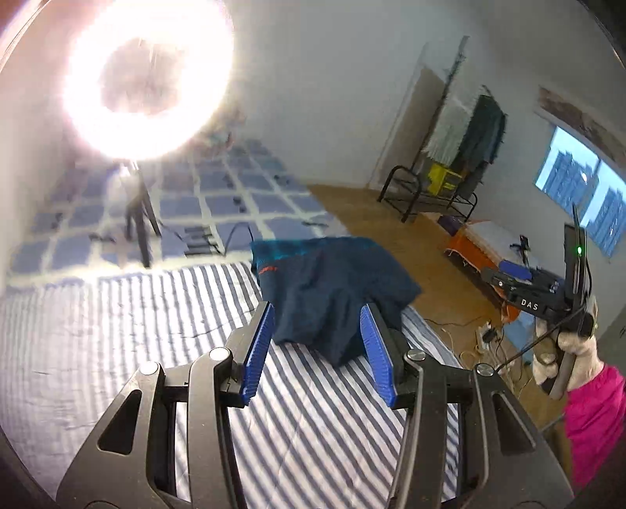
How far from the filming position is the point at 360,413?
11.97 inches

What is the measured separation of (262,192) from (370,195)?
1654mm

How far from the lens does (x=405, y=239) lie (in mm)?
1700

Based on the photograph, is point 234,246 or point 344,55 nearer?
point 234,246

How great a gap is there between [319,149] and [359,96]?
1.848 ft

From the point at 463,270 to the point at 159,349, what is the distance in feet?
6.390

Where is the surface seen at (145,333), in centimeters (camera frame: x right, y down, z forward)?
(-26.1, 13.4, 29.0)

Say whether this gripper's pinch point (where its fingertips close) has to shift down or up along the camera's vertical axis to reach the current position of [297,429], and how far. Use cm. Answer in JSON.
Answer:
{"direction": "down", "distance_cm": 21.5}

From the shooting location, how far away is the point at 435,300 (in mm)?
1214

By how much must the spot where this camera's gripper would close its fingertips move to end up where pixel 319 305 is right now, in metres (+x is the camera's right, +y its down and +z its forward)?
(0.012, 0.060, 0.256)

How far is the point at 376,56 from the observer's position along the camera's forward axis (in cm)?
138.9

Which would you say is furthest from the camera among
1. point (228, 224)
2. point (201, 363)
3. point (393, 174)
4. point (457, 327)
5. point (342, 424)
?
point (393, 174)

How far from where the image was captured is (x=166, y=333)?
0.309 meters

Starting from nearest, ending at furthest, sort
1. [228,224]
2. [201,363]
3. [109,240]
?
1. [201,363]
2. [109,240]
3. [228,224]

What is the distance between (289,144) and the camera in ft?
5.429

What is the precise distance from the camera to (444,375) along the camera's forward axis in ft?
0.207

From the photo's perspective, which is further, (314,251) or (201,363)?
(314,251)

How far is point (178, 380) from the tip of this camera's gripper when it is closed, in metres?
0.081

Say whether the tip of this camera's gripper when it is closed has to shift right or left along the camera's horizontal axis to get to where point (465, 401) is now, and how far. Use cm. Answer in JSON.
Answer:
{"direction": "right", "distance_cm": 5.4}

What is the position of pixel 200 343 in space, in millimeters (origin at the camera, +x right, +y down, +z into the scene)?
(-173, 147, 321)

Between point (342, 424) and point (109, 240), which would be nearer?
point (342, 424)

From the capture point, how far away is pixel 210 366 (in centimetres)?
6.9

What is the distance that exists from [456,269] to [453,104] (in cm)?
140.1

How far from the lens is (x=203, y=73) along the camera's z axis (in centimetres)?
27.0

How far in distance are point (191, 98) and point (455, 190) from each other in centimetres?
268.9

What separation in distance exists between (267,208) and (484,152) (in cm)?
221.3

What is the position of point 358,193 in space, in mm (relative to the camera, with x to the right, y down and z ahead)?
(438, -517, 2172)
